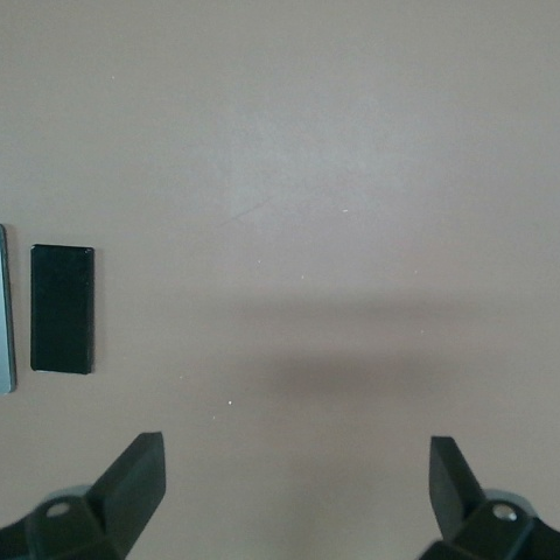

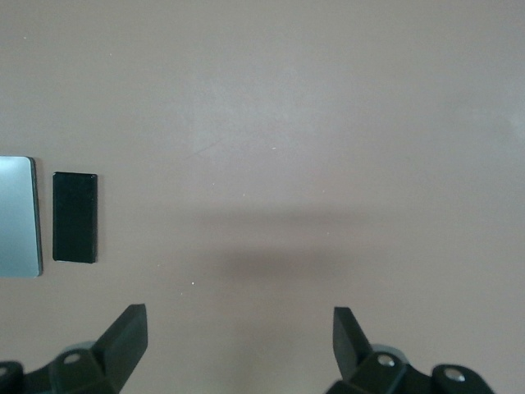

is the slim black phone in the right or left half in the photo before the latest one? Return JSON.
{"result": "left"}

